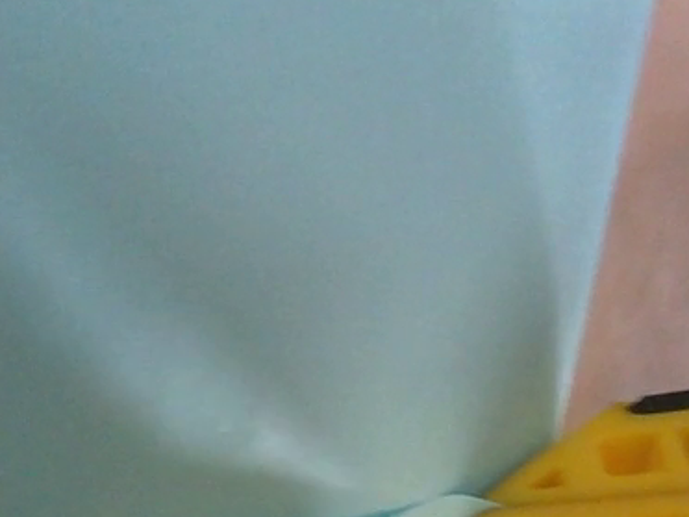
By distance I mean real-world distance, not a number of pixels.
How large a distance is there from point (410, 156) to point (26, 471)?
0.055m

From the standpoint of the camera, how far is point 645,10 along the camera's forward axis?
0.395 feet

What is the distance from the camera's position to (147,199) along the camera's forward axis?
68 mm

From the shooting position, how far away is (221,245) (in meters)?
0.074

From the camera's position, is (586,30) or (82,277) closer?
(82,277)

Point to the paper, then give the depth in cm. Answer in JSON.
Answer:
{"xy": [289, 217], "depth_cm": 8.0}

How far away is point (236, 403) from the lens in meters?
0.080

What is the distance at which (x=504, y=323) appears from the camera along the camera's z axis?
0.113 meters

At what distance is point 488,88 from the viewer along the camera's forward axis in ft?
0.321

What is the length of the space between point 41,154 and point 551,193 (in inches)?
3.03

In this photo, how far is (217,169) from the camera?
2.86 inches

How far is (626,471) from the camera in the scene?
0.397 feet

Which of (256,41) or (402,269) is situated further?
(402,269)

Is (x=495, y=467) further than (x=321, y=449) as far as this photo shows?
Yes

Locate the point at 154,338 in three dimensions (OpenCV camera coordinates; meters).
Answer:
(-0.019, 0.008, 0.071)

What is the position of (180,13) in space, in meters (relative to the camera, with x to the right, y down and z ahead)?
(-0.015, -0.021, 0.067)

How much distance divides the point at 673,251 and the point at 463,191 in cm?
7.2
